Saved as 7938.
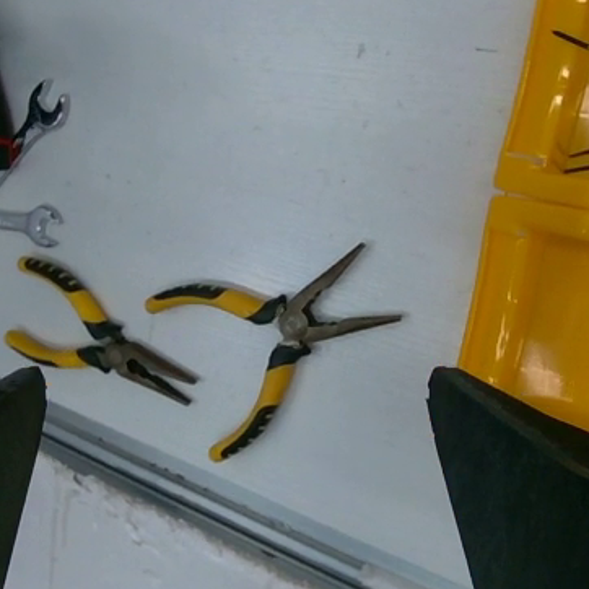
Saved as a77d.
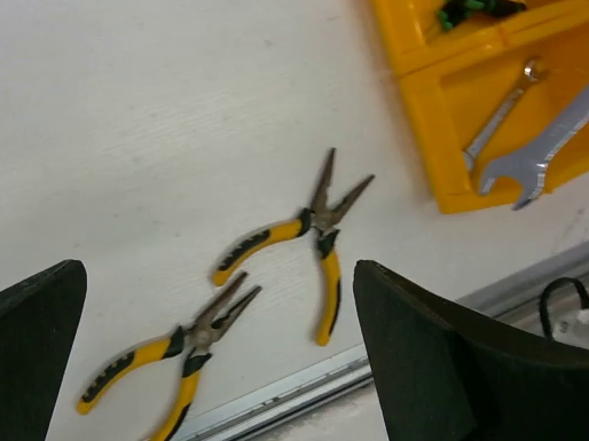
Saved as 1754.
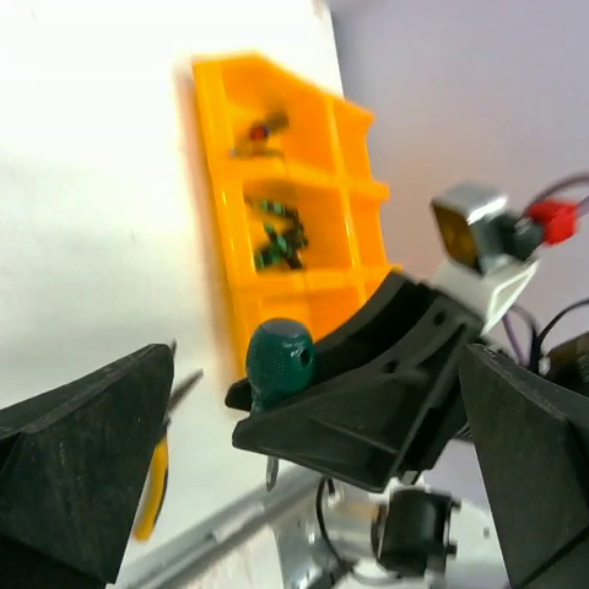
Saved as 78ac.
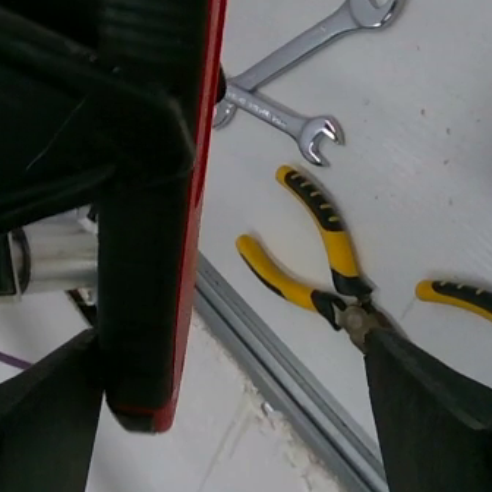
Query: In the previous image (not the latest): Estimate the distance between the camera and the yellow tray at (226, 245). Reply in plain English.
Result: 49.1 cm.
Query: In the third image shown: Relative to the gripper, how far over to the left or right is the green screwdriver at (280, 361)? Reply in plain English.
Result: Roughly 1.9 cm to the left for the green screwdriver at (280, 361).
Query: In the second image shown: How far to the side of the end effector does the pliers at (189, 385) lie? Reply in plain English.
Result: About 2.9 cm to the left.
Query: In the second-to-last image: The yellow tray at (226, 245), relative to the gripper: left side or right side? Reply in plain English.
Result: Left!
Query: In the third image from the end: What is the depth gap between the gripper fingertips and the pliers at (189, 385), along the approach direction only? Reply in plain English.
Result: 3.7 cm forward.
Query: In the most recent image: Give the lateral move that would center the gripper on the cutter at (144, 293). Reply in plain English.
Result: Roughly 1.7 cm to the left for the cutter at (144, 293).
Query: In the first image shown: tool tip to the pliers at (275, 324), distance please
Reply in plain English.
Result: The pliers at (275, 324) are 22.7 cm away.
